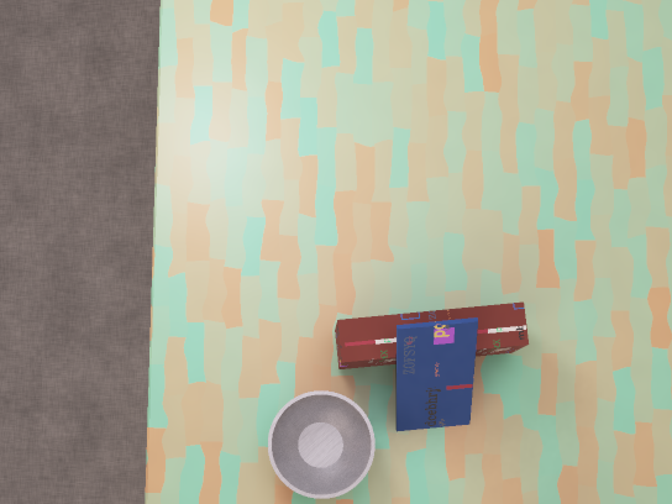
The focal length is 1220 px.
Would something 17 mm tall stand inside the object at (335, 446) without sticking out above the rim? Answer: Yes.
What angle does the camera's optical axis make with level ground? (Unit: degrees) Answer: About 80 deg.
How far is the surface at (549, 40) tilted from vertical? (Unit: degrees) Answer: About 90 deg.
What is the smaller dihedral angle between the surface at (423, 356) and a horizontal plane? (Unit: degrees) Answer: About 55 deg.
